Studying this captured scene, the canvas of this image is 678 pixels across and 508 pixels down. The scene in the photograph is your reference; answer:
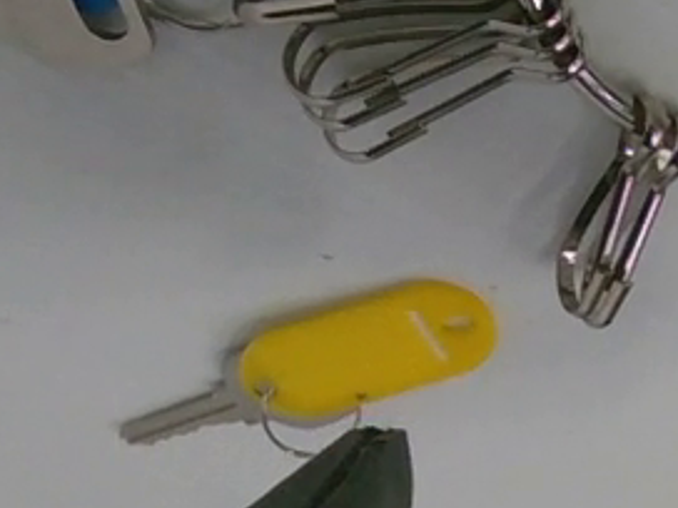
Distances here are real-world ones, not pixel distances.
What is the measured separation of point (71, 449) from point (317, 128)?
0.111m

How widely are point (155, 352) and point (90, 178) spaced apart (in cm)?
4.3

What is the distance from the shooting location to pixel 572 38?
5.57 inches

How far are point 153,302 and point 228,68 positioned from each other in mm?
57

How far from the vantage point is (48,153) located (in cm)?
18.1

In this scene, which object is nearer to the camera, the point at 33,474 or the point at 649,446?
the point at 649,446

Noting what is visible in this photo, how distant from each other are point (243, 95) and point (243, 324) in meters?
0.052

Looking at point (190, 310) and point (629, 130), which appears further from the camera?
point (190, 310)

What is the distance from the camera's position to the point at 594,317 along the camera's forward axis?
0.591 ft

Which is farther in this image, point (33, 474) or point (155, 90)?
point (33, 474)

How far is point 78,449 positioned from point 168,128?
97mm

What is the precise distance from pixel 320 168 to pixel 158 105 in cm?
2.5

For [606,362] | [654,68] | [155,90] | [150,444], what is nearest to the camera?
[654,68]

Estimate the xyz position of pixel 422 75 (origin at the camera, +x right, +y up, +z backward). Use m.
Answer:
(0.011, 0.023, -0.144)

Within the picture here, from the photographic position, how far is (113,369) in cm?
22.0

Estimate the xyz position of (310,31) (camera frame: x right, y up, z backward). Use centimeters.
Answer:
(-0.3, 3.0, -15.3)

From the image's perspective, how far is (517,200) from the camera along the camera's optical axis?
0.557 ft

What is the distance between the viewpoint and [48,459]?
0.247 metres

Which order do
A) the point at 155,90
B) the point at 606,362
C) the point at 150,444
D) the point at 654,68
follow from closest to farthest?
1. the point at 654,68
2. the point at 155,90
3. the point at 606,362
4. the point at 150,444

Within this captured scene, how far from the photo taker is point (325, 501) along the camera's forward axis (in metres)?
0.112

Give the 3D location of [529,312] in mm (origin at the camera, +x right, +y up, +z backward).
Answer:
(33, -10, -188)

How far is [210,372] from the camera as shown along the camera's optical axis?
0.216 metres

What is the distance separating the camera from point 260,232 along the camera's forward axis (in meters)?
0.186
